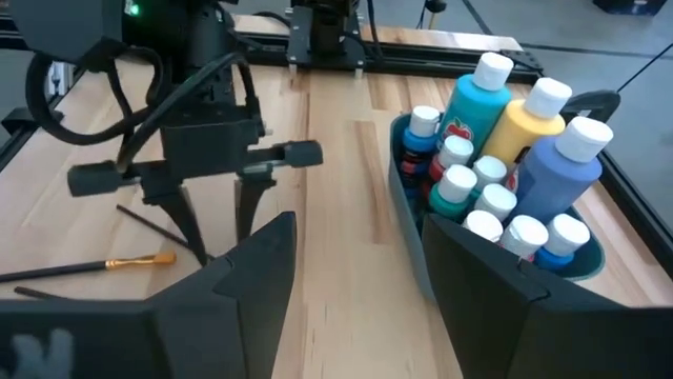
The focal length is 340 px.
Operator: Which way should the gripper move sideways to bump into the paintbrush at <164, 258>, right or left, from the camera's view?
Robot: left
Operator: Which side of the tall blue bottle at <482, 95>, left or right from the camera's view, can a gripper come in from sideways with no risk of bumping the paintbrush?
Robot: right
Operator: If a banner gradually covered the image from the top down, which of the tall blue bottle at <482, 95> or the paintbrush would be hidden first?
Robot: the tall blue bottle
